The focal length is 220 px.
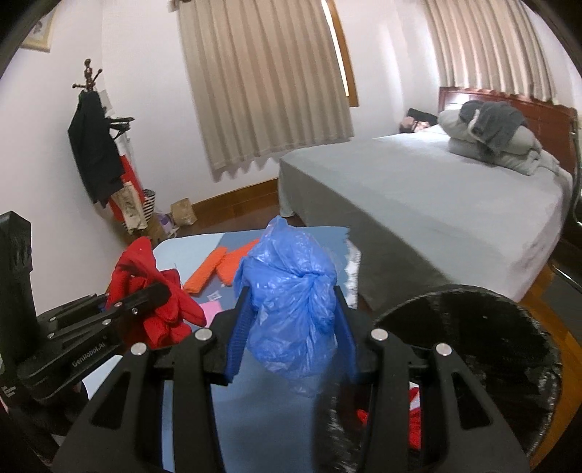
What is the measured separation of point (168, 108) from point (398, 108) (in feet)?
8.79

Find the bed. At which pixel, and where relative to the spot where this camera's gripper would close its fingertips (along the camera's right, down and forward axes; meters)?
(418, 189), offset (0.471, -0.220, 0.600)

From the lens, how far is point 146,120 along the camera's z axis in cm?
159.5

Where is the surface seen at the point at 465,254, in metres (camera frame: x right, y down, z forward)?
(0.407, 0.037, 0.406)

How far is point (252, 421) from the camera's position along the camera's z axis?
19.3cm

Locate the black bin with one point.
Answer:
[473,345]

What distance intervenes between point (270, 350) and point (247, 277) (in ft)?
0.14

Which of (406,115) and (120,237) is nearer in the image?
(120,237)

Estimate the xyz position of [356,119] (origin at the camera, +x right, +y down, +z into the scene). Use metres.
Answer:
(0.733, -1.367, 2.228)

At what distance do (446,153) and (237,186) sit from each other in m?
1.93

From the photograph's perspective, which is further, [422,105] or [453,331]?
[422,105]

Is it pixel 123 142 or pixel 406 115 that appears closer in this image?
pixel 123 142

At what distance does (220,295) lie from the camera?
0.40 m

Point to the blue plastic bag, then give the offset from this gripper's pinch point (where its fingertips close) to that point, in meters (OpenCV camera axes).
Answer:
(291, 302), offset (-0.002, -0.005, -0.022)

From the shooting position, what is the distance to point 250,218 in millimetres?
1997

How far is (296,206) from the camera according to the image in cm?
166.4

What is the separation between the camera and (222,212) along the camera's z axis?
222.6 centimetres

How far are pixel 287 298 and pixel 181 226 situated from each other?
230.4 centimetres

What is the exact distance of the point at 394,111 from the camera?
2297 millimetres

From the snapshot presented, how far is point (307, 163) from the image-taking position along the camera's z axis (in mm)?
1337
